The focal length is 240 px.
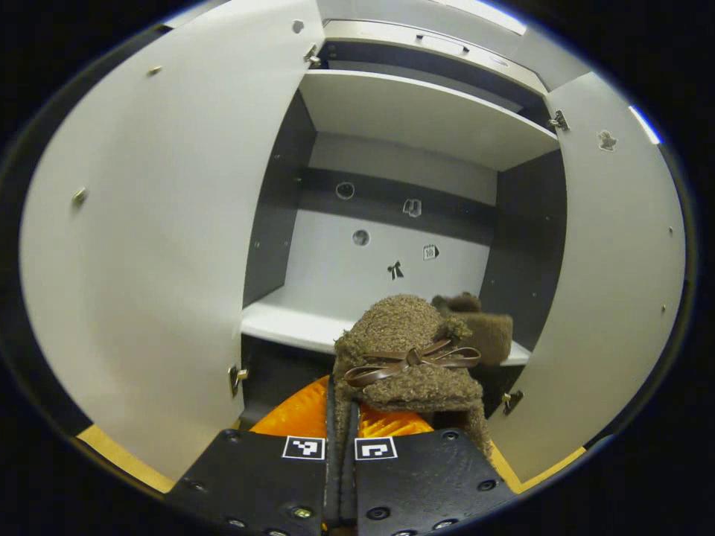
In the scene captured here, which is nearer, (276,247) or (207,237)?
(207,237)

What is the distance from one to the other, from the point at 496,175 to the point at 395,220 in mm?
337

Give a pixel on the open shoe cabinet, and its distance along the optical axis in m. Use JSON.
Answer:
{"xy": [395, 119], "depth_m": 0.387}

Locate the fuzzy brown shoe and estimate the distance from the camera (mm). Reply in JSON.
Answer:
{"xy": [404, 357], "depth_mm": 119}

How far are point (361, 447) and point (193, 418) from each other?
0.24m

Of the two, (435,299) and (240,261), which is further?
(435,299)

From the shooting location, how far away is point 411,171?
53.8 cm

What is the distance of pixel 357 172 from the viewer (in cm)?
53.4

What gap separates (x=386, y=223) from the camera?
1.837 feet

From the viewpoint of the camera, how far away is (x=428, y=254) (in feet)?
1.87

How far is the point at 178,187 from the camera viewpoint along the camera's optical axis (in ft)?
0.44

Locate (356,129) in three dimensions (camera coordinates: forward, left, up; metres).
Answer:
(0.465, -0.001, 0.366)

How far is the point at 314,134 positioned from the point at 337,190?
0.17m

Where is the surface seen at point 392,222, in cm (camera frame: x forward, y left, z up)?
(56.0, -8.6, 12.3)

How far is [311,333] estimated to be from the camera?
31.5 cm

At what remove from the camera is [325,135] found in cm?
50.8

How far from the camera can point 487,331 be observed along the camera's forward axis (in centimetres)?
23.1

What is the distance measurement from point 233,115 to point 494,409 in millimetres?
594

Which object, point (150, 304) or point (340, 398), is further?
point (150, 304)
